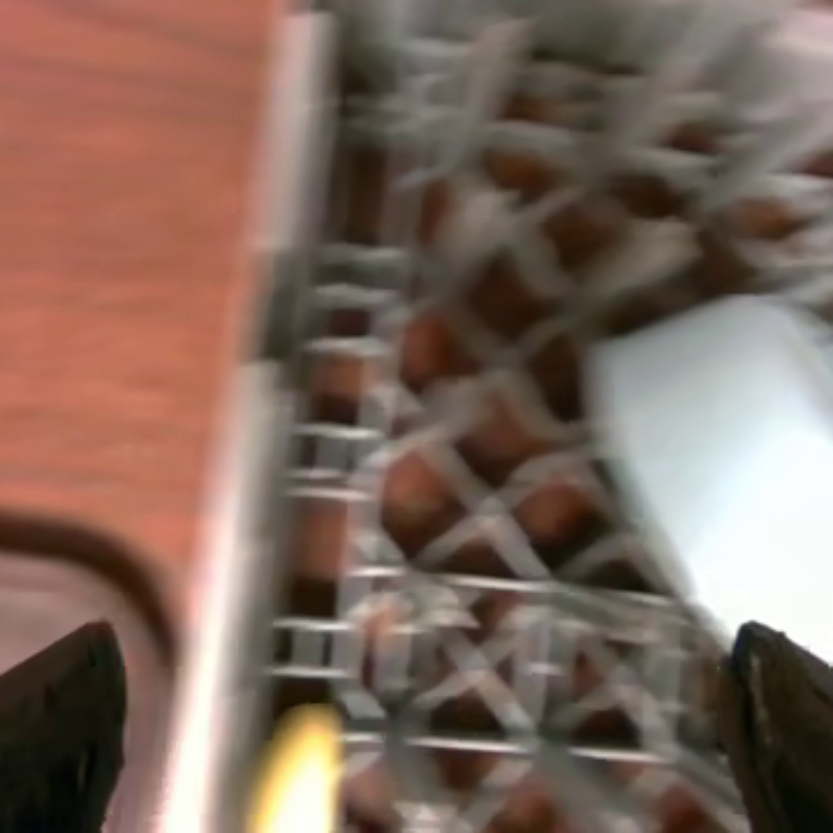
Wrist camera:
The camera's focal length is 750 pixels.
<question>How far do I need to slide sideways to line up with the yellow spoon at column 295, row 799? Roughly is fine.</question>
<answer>Taken left-right from the claw, the yellow spoon at column 295, row 799 is located 0.04 m to the left.</answer>
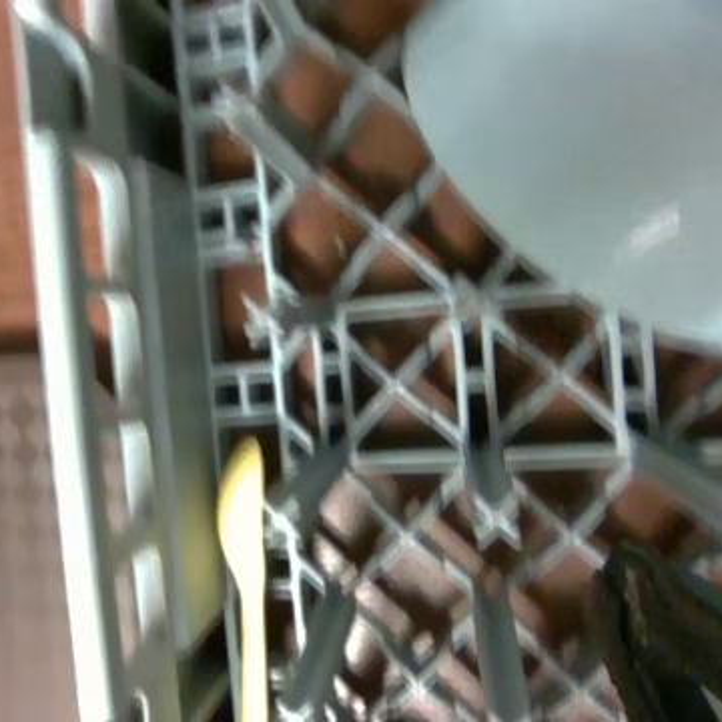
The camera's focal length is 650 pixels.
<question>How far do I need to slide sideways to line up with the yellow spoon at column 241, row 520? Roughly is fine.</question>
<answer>Taken left-right from the claw, the yellow spoon at column 241, row 520 is located 0.01 m to the left.</answer>
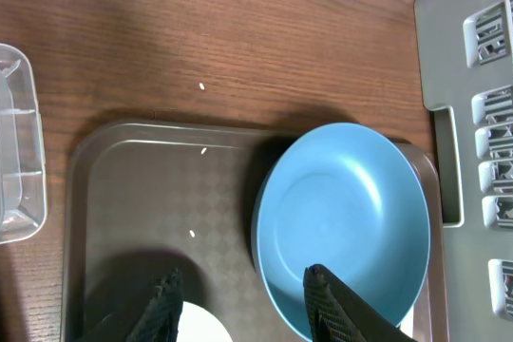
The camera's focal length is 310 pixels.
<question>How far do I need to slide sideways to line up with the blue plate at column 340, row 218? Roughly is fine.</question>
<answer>Taken left-right from the claw, the blue plate at column 340, row 218 is located 0.11 m to the right.</answer>
